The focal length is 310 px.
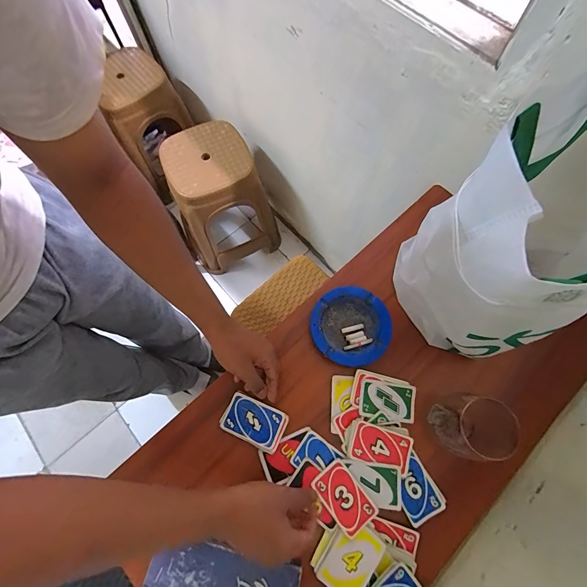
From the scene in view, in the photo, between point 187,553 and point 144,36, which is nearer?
point 187,553

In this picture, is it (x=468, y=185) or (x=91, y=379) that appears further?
(x=91, y=379)

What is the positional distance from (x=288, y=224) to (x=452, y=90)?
3.069ft

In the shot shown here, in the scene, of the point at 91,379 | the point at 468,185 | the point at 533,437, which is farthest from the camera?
the point at 91,379

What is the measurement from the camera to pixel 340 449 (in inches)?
17.97

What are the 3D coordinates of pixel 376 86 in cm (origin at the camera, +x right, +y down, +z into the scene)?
(15.8, -39.6, 58.6)

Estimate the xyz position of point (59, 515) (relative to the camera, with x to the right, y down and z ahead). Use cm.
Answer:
(-20.4, 19.4, 26.7)

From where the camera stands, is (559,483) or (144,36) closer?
(559,483)

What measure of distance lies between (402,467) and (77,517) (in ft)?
1.28

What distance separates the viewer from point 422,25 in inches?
18.20

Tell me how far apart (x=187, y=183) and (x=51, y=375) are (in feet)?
2.12

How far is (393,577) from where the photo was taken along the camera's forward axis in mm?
399

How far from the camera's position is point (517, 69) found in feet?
1.34

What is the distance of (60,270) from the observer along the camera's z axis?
19.39 inches

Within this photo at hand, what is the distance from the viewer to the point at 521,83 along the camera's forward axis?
41.0 cm

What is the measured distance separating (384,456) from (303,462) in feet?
0.39

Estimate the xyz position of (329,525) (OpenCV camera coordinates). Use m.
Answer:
(0.050, 0.318, 0.422)

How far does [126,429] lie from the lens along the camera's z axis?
1.16 m

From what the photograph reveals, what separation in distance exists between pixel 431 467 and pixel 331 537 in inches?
6.76

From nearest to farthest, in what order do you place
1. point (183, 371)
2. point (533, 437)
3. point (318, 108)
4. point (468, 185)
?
point (468, 185)
point (533, 437)
point (318, 108)
point (183, 371)

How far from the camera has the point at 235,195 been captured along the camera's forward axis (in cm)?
95.9

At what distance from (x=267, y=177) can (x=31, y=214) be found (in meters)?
0.91

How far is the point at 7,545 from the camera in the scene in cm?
23.7
